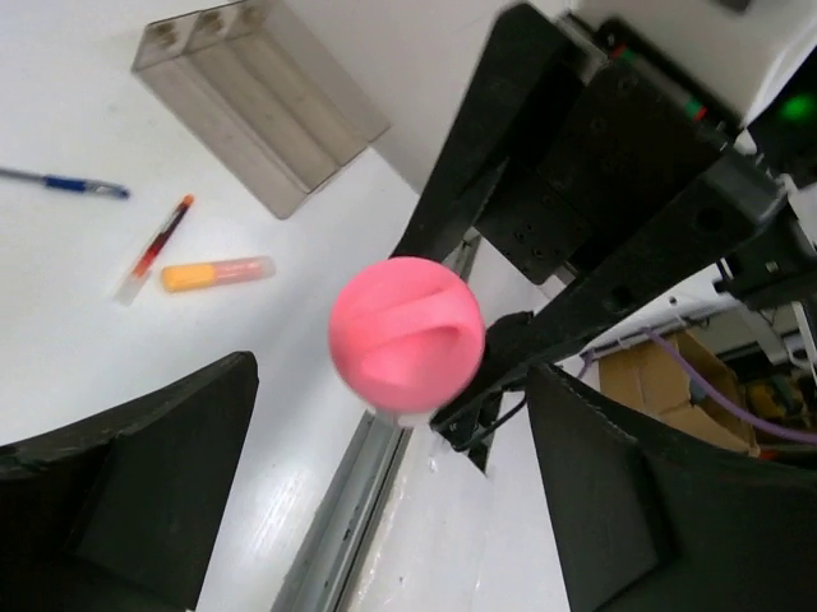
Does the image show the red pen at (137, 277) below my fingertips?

no

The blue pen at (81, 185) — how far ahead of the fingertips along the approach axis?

11.2 inches

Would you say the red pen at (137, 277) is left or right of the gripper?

left

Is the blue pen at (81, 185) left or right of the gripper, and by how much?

11.4 inches left

